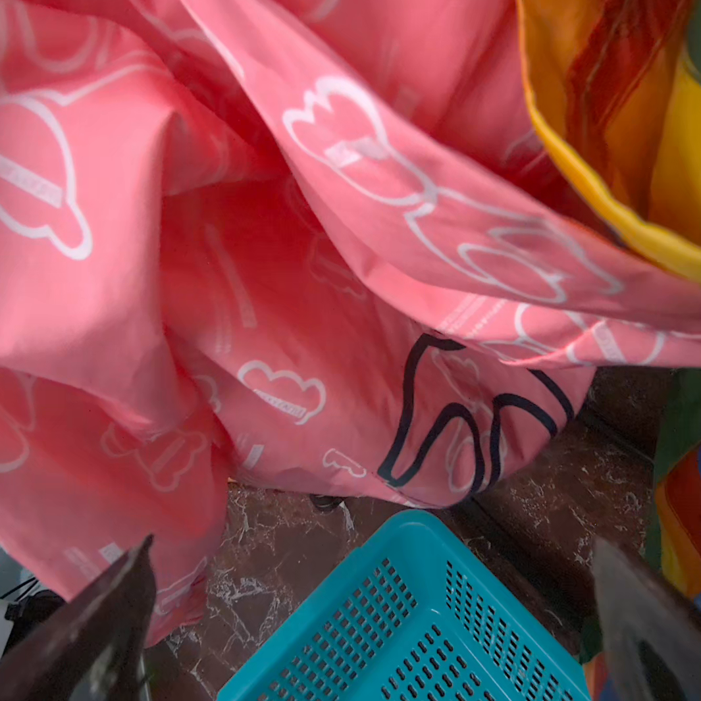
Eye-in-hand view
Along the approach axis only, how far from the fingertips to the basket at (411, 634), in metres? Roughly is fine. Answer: 0.18
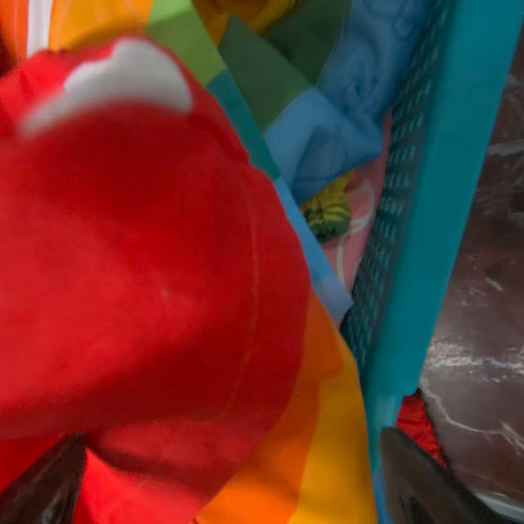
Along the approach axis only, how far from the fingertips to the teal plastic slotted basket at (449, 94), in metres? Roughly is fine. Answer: 0.05
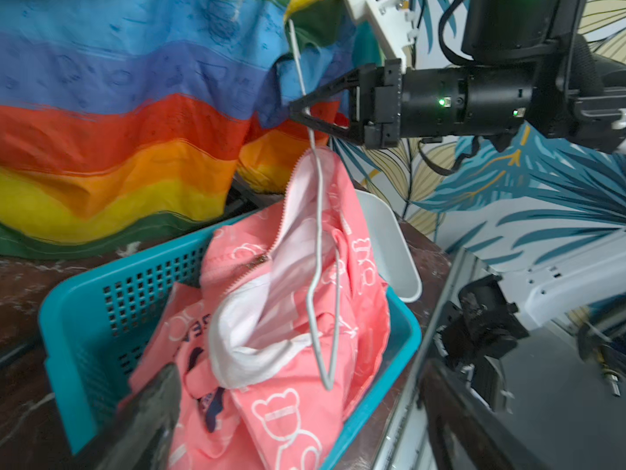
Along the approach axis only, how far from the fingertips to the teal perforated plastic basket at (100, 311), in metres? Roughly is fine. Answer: 0.16
